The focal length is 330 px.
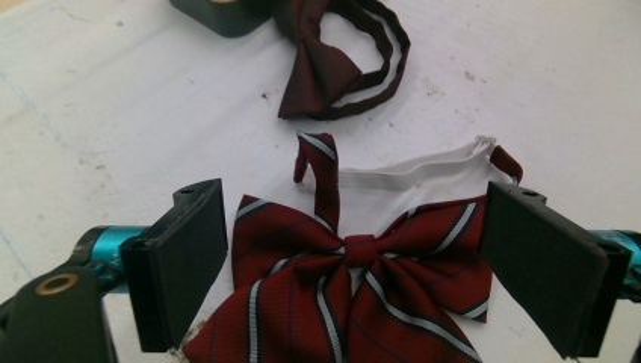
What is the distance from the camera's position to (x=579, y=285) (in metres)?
0.065

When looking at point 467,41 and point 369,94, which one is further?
point 467,41

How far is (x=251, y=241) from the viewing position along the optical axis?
0.165 metres

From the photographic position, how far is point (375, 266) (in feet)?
0.511

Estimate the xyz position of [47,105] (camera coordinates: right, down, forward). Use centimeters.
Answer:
(-19.1, -5.3, 22.9)

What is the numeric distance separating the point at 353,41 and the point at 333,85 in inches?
3.11

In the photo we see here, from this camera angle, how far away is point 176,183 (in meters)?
0.195

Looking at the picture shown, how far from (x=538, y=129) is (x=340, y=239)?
0.151 metres

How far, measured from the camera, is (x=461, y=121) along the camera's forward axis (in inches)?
8.33

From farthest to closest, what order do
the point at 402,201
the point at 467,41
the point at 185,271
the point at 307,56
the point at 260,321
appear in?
the point at 467,41 → the point at 307,56 → the point at 402,201 → the point at 260,321 → the point at 185,271

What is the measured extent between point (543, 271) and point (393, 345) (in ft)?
0.277

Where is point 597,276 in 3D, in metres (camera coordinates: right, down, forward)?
(0.053, 0.018, 0.061)

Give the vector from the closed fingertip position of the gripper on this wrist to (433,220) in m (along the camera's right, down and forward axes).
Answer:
(0.044, 0.013, 0.046)

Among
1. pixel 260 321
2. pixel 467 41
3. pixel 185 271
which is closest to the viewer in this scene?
pixel 185 271

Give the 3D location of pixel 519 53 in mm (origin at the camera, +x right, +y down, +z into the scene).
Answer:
(148, -94, 241)

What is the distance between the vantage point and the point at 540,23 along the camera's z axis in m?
0.256

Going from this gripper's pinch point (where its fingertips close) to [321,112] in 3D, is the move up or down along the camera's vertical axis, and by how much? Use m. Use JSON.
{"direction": "up", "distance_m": 0.048}

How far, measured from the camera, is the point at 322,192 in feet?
0.537

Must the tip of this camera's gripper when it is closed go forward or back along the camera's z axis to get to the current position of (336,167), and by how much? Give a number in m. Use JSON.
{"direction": "forward", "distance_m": 0.041}

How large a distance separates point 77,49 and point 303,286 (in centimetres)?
26.0

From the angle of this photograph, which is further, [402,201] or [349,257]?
[402,201]

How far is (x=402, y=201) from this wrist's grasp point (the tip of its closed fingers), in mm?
82

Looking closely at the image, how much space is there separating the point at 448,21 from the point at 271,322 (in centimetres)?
25.4

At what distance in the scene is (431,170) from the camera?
7.53 inches

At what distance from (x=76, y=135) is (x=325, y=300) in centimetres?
19.6

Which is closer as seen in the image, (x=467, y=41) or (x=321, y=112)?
(x=321, y=112)

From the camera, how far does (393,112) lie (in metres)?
0.217
